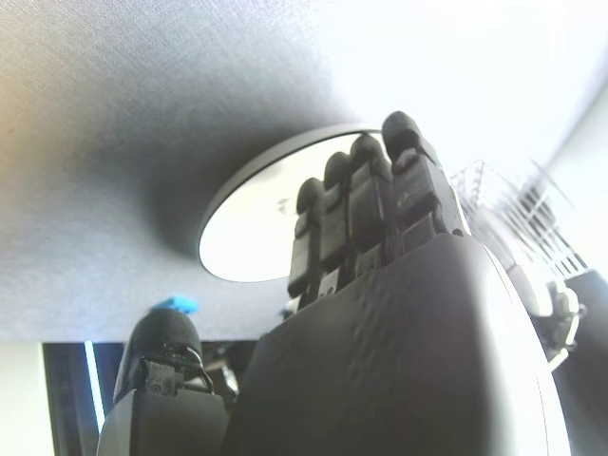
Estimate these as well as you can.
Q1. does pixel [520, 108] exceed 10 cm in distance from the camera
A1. yes

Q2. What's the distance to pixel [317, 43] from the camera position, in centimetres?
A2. 15.2 cm

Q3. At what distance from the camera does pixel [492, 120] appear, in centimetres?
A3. 29.5 cm

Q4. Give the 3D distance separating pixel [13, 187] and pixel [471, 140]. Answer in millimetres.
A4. 343 mm

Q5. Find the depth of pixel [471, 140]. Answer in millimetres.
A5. 309 mm

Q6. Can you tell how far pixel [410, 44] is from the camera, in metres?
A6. 0.177 m

